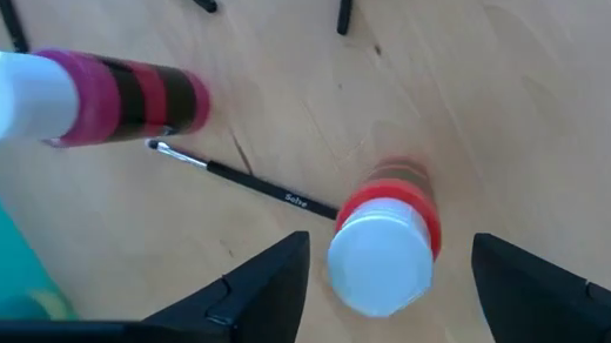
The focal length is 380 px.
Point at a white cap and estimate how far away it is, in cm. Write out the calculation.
Position in the image: (26, 92)
Edge pixels: (27, 54), (27, 138)
Size in the image = 138 − 54 = 84 px
True size ≈ 2.5 cm
Distance = focal length × true size / size in the image = 380 × 2.5 / 84 = 11.3 cm
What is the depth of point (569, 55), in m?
0.17
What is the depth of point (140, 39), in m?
0.20
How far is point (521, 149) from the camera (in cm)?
17.8
